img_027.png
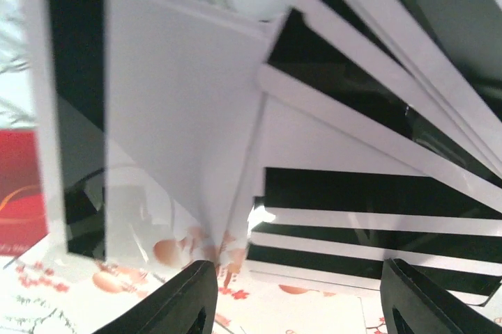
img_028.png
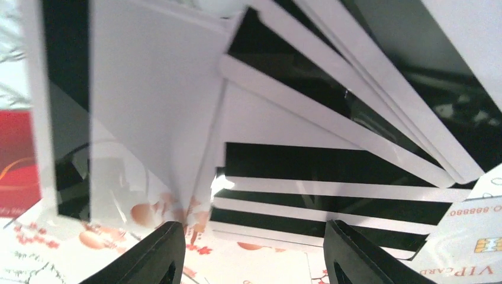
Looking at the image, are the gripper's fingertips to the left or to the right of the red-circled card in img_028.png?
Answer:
Right
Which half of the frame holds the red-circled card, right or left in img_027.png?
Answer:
Left
